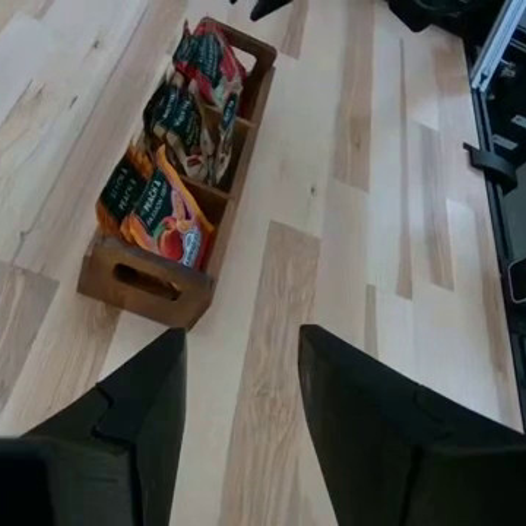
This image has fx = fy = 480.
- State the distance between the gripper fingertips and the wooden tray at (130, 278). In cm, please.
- The wooden tray at (130, 278) is located 18.5 cm from the end effector's fingertips.
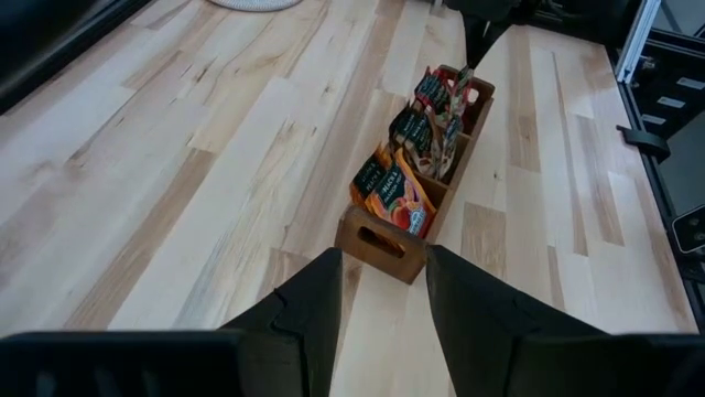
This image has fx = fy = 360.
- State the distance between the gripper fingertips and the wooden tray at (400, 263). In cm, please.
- The wooden tray at (400, 263) is located 19.6 cm from the end effector's fingertips.
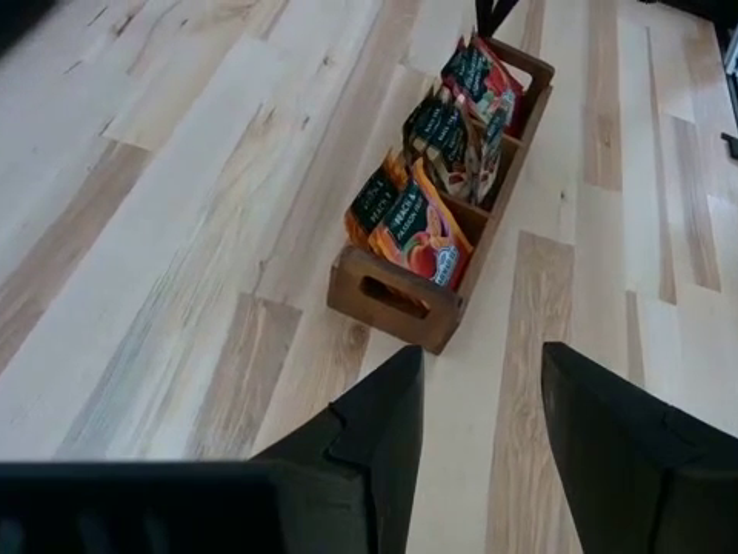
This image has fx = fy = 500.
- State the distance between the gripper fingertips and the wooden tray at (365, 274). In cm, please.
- The wooden tray at (365, 274) is located 17.5 cm from the end effector's fingertips.
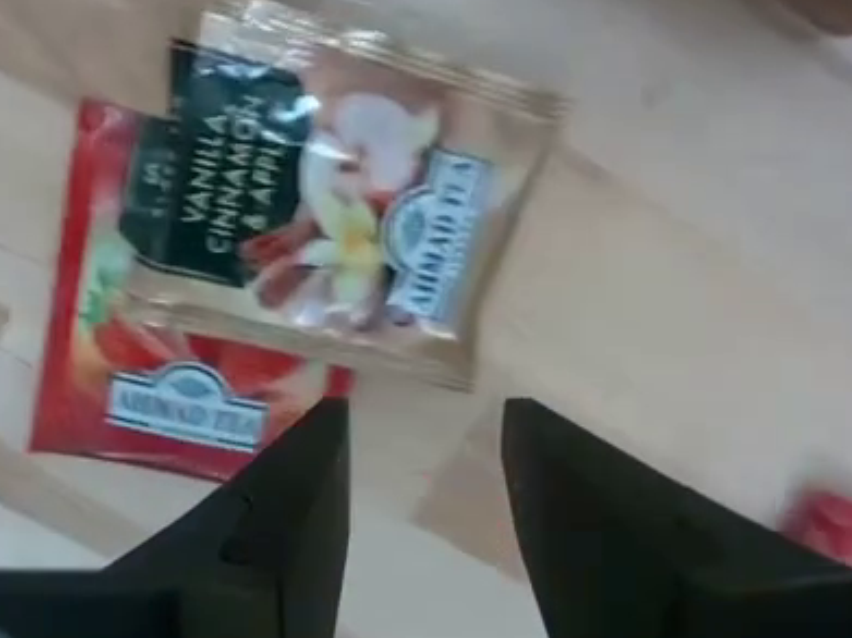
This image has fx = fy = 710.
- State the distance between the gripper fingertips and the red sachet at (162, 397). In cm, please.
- The red sachet at (162, 397) is located 7.1 cm from the end effector's fingertips.
